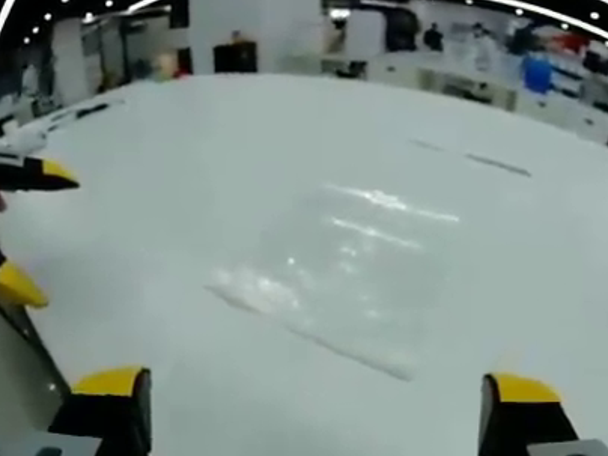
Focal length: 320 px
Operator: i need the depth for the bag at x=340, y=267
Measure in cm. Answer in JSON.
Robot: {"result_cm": 26.9}
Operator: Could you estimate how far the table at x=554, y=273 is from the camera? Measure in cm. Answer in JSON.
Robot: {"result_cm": 24.8}
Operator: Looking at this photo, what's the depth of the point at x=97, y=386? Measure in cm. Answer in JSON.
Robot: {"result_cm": 7.5}
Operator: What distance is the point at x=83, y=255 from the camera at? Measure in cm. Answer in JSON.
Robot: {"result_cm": 27.1}
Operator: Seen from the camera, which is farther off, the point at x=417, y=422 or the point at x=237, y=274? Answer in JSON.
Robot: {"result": "point at x=237, y=274"}
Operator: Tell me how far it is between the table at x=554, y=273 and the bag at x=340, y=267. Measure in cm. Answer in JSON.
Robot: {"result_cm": 22.4}
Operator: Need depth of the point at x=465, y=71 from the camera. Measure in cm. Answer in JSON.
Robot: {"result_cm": 188.9}
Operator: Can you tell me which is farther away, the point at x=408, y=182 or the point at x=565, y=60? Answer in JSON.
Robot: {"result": "point at x=565, y=60"}
